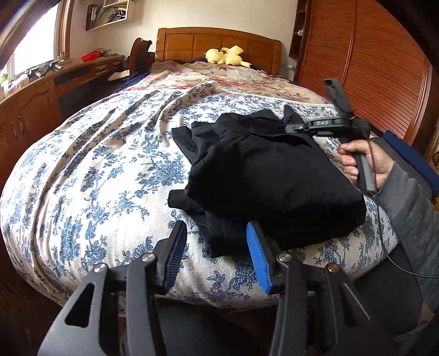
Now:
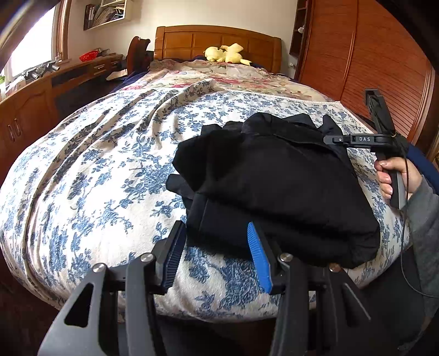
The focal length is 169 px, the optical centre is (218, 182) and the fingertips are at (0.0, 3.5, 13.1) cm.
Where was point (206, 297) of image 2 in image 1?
[218, 277]
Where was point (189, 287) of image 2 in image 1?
[202, 267]
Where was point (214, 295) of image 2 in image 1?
[225, 275]
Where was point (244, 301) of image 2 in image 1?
[251, 281]
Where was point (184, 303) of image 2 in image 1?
[197, 283]
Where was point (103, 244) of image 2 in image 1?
[120, 230]
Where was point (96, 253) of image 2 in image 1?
[112, 239]
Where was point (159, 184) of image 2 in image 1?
[170, 177]
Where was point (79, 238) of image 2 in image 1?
[94, 226]
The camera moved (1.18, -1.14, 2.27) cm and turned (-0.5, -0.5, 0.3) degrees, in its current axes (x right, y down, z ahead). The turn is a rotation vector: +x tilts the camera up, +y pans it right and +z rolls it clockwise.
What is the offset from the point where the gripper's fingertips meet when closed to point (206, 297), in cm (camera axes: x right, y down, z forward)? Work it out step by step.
Match in image 1: (218, 277)
Lens distortion: too large to triangulate
Estimated depth ≈ 12.5 cm
Right of the camera ≈ -1.0 cm
Down from the camera ≈ 10.4 cm
From the fingertips = (right, down, depth) - fingertips = (-1.0, 10.4, 12.5) - (0.0, 3.5, 13.1) = (-1.0, 6.9, -0.6) cm
Would closing now pinch that exact spot? no
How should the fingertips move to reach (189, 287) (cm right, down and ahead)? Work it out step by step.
Match in image 1: (202, 267)
Lens distortion: too large to triangulate
Estimated depth ≈ 12.6 cm
Right of the camera ≈ -2.5 cm
Down from the camera ≈ 9.3 cm
From the fingertips = (right, down, depth) - fingertips = (-2.5, 9.3, 12.6) - (0.0, 3.5, 13.1) = (-2.5, 5.8, -0.5) cm
Would closing now pinch that exact spot? no
